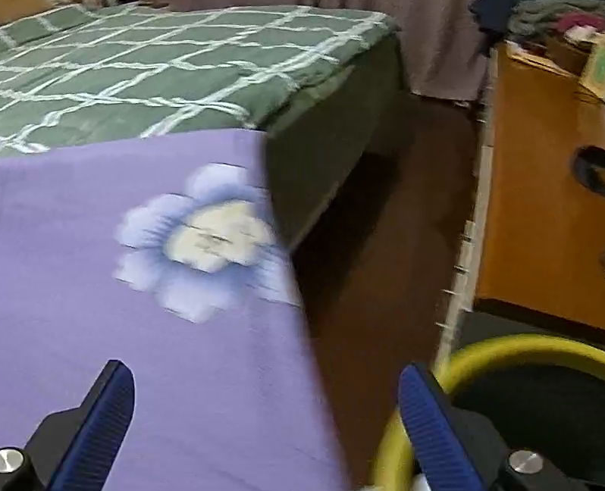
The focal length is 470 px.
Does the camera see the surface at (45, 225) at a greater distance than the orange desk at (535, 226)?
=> no
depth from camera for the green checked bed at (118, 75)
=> 122.9 centimeters
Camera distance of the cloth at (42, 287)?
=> 26.5 centimeters
